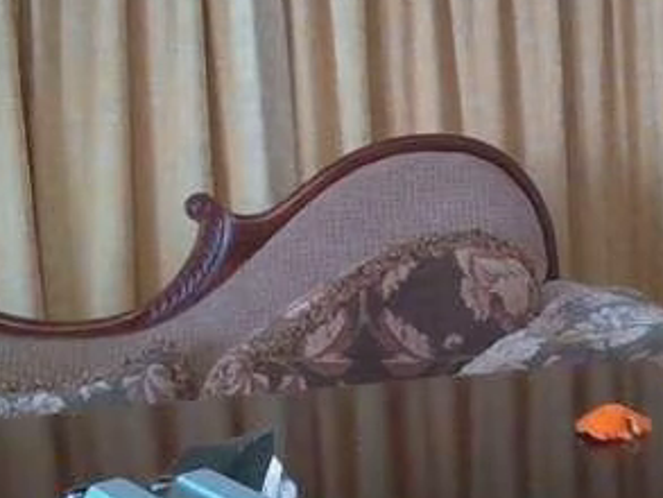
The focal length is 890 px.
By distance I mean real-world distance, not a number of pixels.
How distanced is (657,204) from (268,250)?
4.256ft

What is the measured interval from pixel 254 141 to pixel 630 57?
3.863ft

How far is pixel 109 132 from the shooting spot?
2.514 meters

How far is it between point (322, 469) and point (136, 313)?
1.448 m

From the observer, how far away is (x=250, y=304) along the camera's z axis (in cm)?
198.7

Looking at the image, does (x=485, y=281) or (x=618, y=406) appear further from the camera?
(x=485, y=281)

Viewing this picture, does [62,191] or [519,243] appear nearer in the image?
[519,243]

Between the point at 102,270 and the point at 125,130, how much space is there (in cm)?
39.4

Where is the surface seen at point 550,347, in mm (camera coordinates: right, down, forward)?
(374, 168, 1477)

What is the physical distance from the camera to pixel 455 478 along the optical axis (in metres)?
0.604

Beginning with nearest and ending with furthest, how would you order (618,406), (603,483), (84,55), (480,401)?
1. (603,483)
2. (618,406)
3. (480,401)
4. (84,55)

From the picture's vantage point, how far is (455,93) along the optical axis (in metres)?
2.610

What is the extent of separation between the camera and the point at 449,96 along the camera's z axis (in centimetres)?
260.9

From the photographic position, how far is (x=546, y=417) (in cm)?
72.0

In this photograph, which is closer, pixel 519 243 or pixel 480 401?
pixel 480 401

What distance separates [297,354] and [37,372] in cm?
54.7

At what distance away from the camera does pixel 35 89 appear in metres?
2.498

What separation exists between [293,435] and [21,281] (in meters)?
1.924

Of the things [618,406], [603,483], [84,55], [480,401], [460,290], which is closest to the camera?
[603,483]

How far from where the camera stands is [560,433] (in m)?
0.679

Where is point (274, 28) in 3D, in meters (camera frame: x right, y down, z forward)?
(-0.153, -0.621, 2.521)

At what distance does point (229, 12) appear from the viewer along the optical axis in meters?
2.494

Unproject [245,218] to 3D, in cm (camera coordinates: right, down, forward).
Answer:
(-19.0, -7.0, 206.4)
